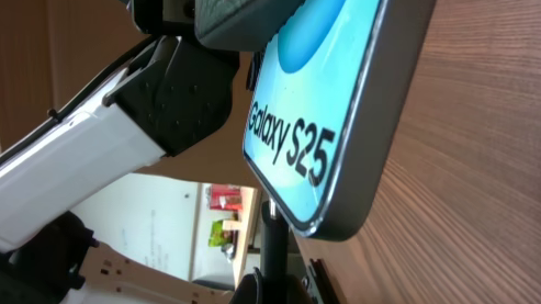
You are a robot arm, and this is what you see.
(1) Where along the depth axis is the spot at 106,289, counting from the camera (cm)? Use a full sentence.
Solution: The distance between the lens and the spot at 106,289 is 34.3cm.
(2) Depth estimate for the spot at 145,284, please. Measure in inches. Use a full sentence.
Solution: The range from the camera to the spot at 145,284 is 14.6in.
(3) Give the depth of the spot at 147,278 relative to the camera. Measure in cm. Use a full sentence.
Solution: In this image, the depth of the spot at 147,278 is roughly 37.9cm.
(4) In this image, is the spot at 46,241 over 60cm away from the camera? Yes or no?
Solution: no
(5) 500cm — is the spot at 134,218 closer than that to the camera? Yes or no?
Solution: yes
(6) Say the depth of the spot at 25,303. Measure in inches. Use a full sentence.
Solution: The spot at 25,303 lies at roughly 11.8in from the camera.
